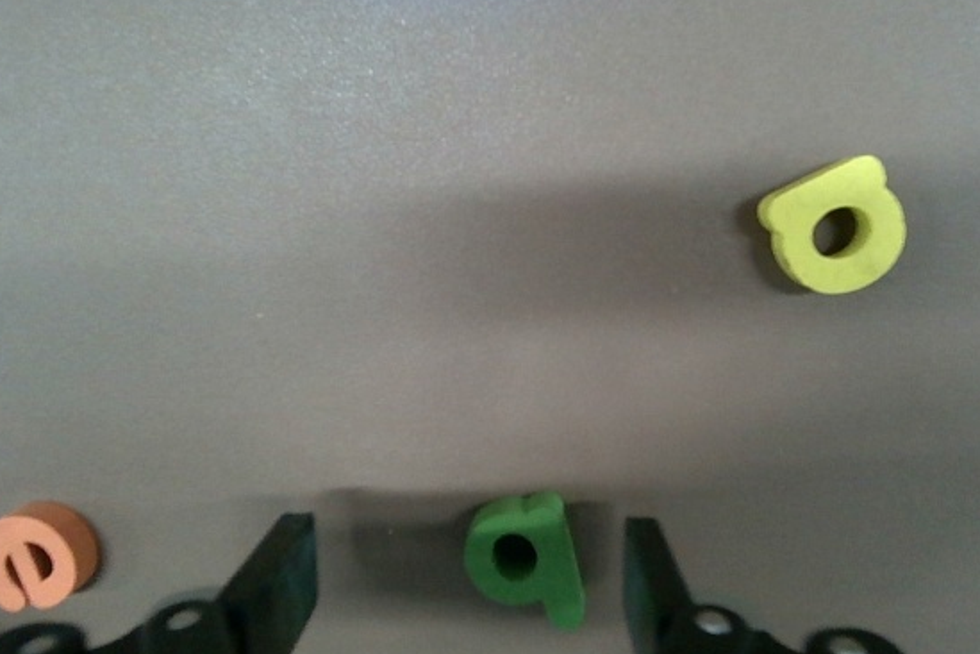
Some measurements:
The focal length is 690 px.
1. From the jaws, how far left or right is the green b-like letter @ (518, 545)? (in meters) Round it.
right 0.01
